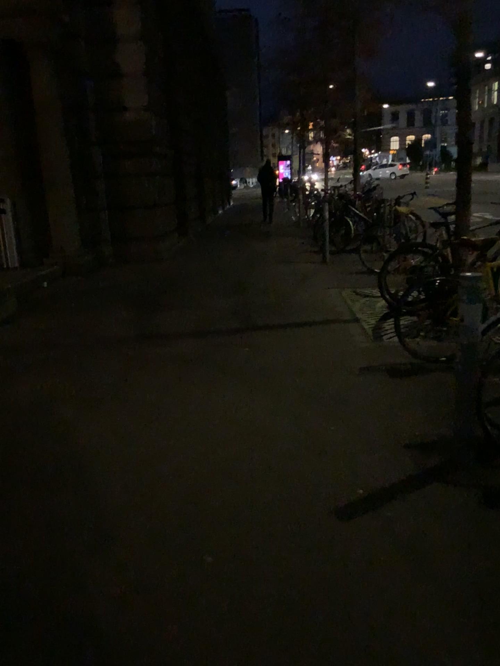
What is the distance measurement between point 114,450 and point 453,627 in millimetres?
1841

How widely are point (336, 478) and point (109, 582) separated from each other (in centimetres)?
115

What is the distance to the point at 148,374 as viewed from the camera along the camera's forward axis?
402cm

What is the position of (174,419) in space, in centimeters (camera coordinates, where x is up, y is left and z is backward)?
(-56, 45, -331)

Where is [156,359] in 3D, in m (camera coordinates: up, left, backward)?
(-0.26, 0.73, -4.34)

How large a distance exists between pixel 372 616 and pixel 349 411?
1.64 metres

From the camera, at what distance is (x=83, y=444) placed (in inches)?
119

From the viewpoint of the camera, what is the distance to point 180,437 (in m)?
3.08

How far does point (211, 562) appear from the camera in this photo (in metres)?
2.09

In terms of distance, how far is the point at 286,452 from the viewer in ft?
9.50

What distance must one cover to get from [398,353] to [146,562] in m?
2.90

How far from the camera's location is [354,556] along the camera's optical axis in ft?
6.90

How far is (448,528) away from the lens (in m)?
2.26

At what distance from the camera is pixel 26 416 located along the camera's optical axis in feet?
11.1

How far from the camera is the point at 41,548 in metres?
2.19

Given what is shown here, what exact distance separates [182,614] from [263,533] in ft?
1.66

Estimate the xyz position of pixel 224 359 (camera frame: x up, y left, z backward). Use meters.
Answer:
(-0.26, 0.19, -4.31)

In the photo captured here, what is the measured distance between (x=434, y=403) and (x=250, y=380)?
124 cm
